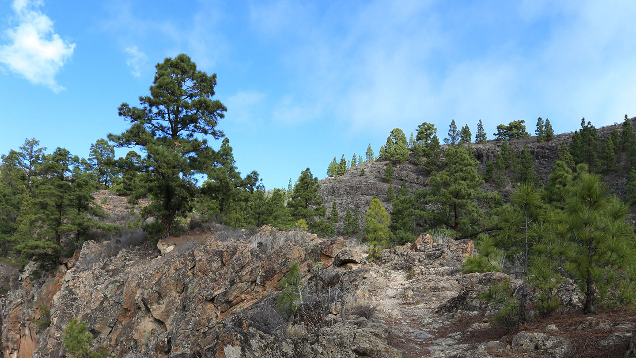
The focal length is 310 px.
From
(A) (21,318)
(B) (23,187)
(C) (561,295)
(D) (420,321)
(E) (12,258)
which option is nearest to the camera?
(C) (561,295)

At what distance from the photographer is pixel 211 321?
895cm

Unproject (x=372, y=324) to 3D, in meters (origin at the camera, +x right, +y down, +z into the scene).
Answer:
(1.06, 2.81, 6.02)

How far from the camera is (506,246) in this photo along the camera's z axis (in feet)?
19.5

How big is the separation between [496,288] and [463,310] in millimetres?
1375

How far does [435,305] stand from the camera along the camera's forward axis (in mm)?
7867

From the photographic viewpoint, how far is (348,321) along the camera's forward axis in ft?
20.3

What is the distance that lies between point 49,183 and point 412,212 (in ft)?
66.9

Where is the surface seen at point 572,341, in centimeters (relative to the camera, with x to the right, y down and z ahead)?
(330, 211, 403)

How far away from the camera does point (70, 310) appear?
1369 cm

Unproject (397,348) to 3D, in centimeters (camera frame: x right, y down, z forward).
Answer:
(133, 281, 517)

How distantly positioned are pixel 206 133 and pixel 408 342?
1440 cm

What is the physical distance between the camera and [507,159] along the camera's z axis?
177ft

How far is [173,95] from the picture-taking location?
15.5 m

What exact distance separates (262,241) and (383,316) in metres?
6.25

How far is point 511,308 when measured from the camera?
5.15 metres

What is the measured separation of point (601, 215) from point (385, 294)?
19.4 feet

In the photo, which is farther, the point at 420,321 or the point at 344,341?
the point at 420,321

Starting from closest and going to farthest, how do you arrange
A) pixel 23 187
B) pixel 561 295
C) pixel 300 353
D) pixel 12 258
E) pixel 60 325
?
pixel 300 353
pixel 561 295
pixel 60 325
pixel 12 258
pixel 23 187

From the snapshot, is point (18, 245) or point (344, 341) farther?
point (18, 245)

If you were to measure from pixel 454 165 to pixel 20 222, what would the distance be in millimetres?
34436

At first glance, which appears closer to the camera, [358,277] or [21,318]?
[358,277]

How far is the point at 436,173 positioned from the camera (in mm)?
20219
